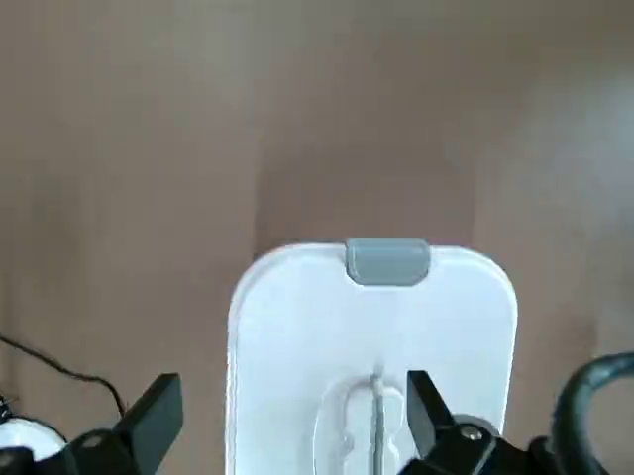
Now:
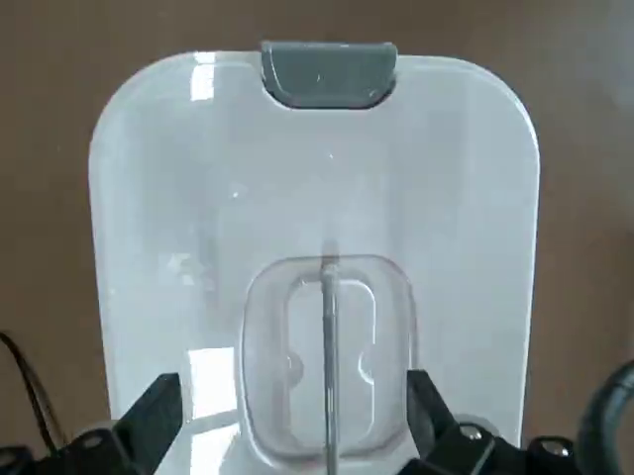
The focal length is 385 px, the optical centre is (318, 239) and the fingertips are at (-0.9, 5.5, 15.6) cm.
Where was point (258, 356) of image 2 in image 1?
[324, 437]
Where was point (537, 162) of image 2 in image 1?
[514, 319]
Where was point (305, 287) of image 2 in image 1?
[360, 393]
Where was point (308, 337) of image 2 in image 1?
[358, 424]
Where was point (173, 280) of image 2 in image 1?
[278, 389]
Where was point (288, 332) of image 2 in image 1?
[346, 420]
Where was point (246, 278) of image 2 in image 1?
[323, 387]
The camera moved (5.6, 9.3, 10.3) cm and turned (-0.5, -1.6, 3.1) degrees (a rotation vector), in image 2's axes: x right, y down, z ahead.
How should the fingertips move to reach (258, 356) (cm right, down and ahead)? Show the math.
In image 1: (324, 437)
Lens distortion: small
Corrected for the turn = (324, 437) rotated by (0.5, 1.6, -3.1) degrees = (345, 432)
Shift in x = 345 − 258 = 87 px
Pixels from centre = 345 − 318 = 27 px
Depth = (focal length × move right − pixels from centre × move ahead) / shift = (385 × 5.6 − 27 × 10.3) / 87 = (2156 − 278.1) / 87 = 1877.9 / 87 = 21.6 cm
Right of the camera = (x − centre x) × depth / focal length = (258 − 318) × 21.6 / 385 = -3.4 cm
Down from the camera = (y − centre y) × depth / focal length = (356 − 239) × 21.6 / 385 = 6.6 cm
From the fingertips = (right, down, depth) − fingertips = (-3.4, 6.6, 21.6) − (-0.9, 5.5, 15.6) = (-2.5, 1.1, 6.0) cm
Between the fingers? no
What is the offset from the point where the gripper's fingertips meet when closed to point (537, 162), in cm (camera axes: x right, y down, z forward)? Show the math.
In image 1: (514, 319)
Lens distortion: small
Corrected for the turn = (514, 319) rotated by (0.5, 1.6, -3.1) degrees = (531, 306)
Shift in y = 306 − 162 = 144 px
Pixels from centre = 306 − 239 = 67 px
Depth = (focal length × move down − pixels from centre × move ahead) / shift = (385 × 9.3 − 67 × 10.3) / 144 = (3580.5 − 690.1) / 144 = 2890.4 / 144 = 20.1 cm
Right of the camera ≈ 11.6 cm
Down from the camera ≈ -4.0 cm
From the fingertips = (right, down, depth) − fingertips = (11.6, -4.0, 20.1) − (-0.9, 5.5, 15.6) = (12.5, -9.5, 4.5) cm
Between the fingers? no
